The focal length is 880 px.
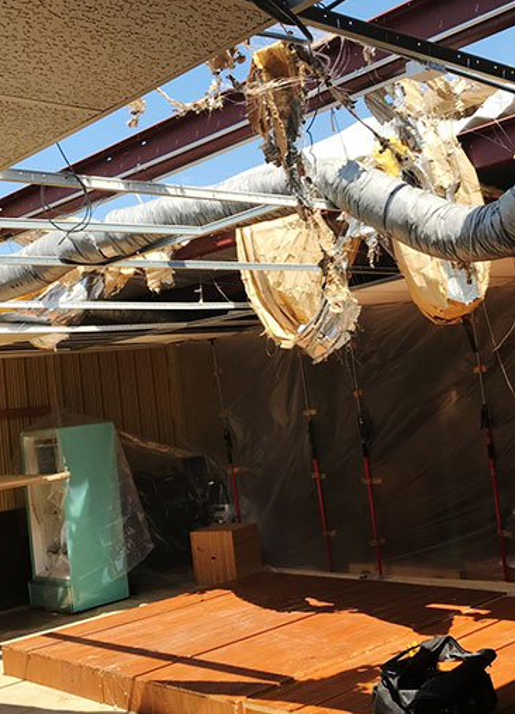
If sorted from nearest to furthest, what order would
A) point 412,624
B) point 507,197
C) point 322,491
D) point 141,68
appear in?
point 141,68, point 507,197, point 412,624, point 322,491

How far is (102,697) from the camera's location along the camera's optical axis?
5.66m

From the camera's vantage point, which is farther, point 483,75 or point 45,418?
point 45,418

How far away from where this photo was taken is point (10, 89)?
1.85m

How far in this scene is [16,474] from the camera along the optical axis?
8.79 metres

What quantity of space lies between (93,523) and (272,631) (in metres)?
2.84

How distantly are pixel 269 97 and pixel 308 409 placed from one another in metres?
5.59

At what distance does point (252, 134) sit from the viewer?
359 cm

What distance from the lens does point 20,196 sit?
4704mm

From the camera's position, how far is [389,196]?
335 centimetres

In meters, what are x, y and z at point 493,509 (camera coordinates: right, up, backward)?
(1.93, -1.24, -7.18)

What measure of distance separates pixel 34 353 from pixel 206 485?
231 centimetres

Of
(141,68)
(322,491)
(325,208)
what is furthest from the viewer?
(322,491)

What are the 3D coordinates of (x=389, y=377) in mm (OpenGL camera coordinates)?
(1180, -181, -7847)

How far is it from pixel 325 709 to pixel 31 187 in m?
3.01

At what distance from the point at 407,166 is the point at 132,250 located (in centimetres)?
126

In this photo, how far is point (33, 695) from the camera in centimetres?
600

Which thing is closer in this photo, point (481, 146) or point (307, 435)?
point (481, 146)

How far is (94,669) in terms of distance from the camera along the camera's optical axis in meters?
5.67

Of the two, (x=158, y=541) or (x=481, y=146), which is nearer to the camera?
(x=481, y=146)

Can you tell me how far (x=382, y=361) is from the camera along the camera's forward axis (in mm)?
7893

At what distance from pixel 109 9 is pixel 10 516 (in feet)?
26.0

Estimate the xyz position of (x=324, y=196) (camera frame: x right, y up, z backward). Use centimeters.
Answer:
(27, 66, -355)
